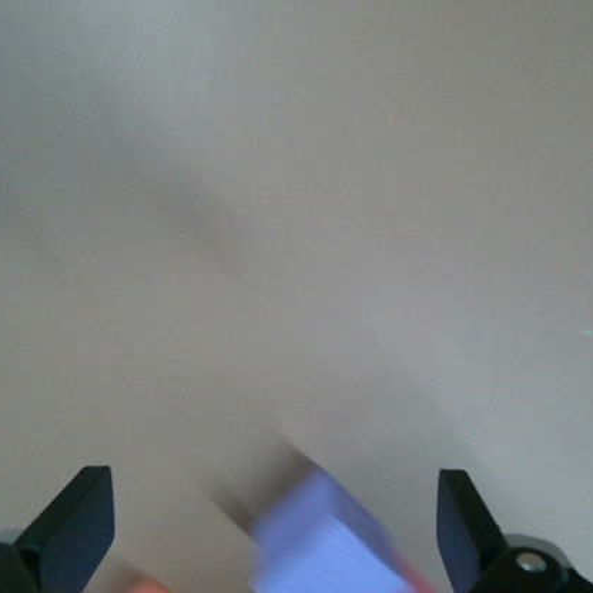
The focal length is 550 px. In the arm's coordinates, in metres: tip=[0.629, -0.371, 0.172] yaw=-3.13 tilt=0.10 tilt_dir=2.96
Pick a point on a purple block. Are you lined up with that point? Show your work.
Purple block: pixel (328, 566)
Going straight down, the gripper lands at: (266, 362)
Offset right in the picture ≈ 0.030 m
Offset up in the picture ≈ -0.102 m
Picture right, in the arm's axes = (cos(yaw), sin(yaw)) = (cos(-3.13), sin(-3.13)) = (-1.000, -0.012)
Picture up, in the arm's axes = (-sin(yaw), cos(yaw)) = (0.012, -1.000)
Move = offset right * picture right + offset up * picture up = 0.030 * (-1.000, -0.012) + (-0.102) * (0.012, -1.000) = (-0.031, 0.102) m
Target = tip + move = (0.629, -0.371) + (-0.031, 0.102) = (0.598, -0.269) m
Distance to move = sqrt((-0.031)^2 + 0.102^2) = 0.107 m
Lined up (within 0.02 m)? 0.107 >= 0.02, so no
